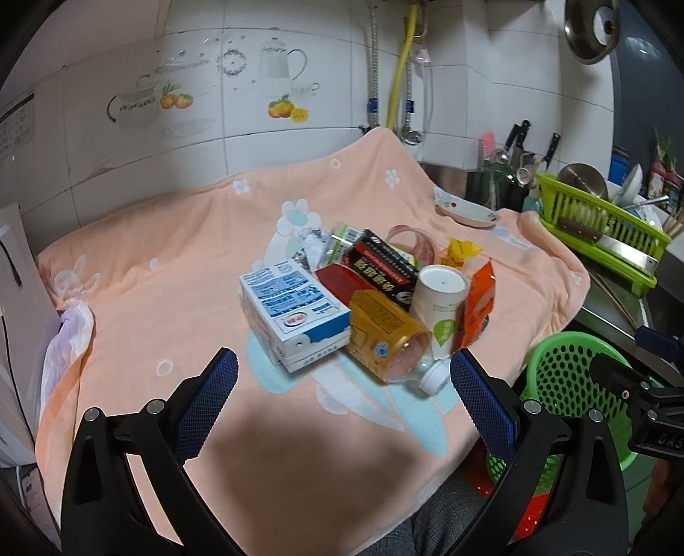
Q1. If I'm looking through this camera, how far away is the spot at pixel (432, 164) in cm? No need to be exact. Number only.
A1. 79

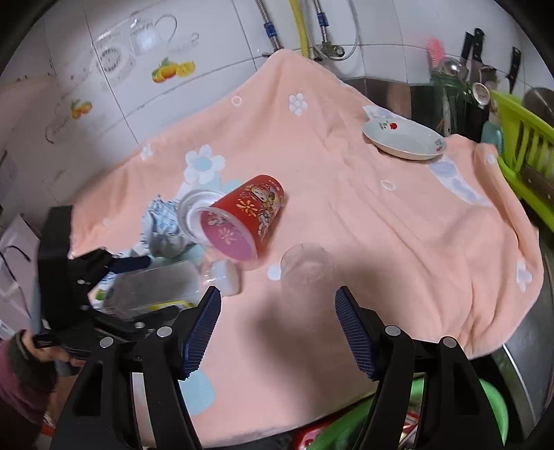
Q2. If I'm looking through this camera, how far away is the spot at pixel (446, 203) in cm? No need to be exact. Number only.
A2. 23

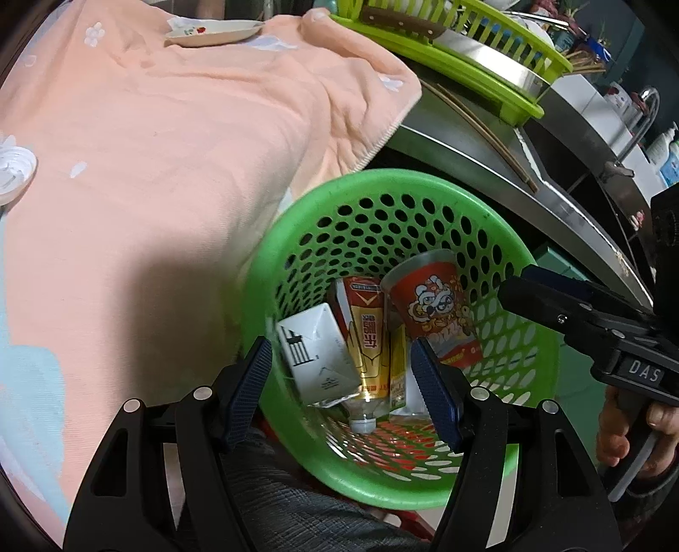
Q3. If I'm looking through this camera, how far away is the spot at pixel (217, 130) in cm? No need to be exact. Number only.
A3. 15

